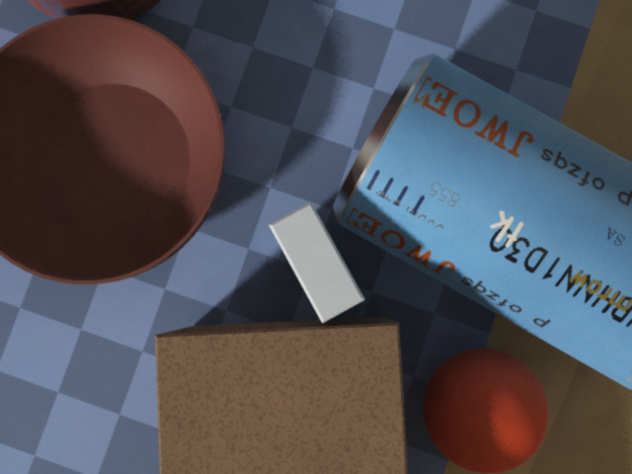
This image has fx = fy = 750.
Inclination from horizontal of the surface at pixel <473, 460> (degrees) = 51
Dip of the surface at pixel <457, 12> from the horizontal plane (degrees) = 0
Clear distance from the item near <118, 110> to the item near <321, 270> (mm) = 25
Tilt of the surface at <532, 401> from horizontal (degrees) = 40
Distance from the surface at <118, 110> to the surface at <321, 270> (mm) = 119
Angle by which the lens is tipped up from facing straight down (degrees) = 4
